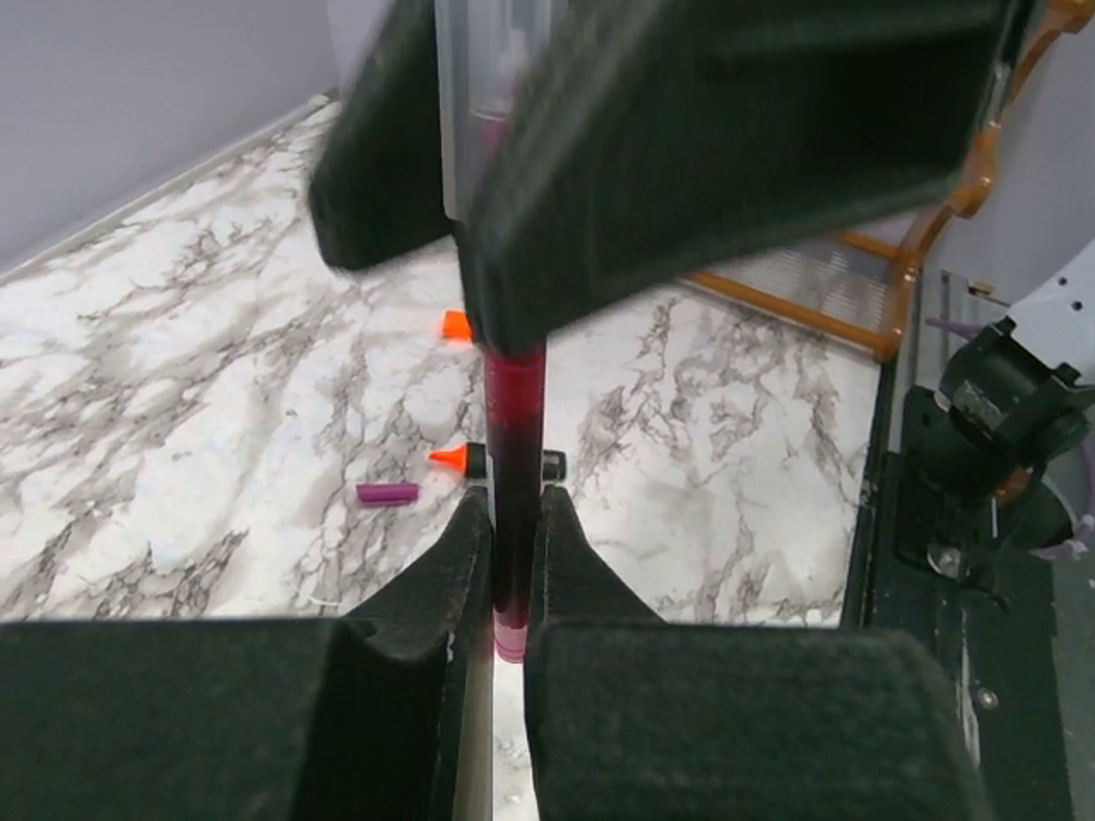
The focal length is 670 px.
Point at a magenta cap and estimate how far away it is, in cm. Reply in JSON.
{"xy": [387, 493], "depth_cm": 45.7}
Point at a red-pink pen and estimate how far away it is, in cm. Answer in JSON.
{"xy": [514, 411], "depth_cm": 10.5}
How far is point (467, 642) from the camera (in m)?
0.075
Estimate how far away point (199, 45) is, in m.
0.678
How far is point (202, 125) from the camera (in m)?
0.716
